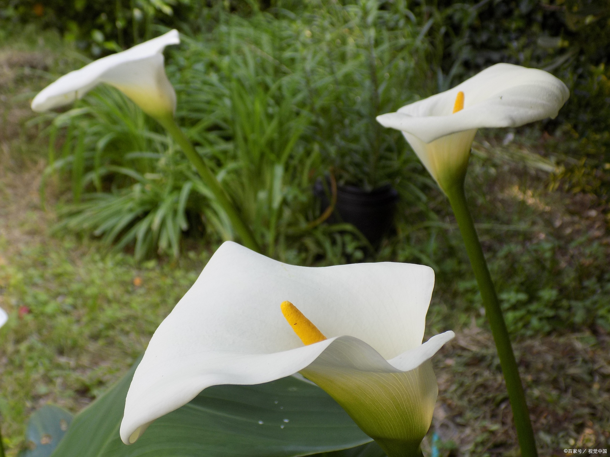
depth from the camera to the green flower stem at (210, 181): 54.2 centimetres
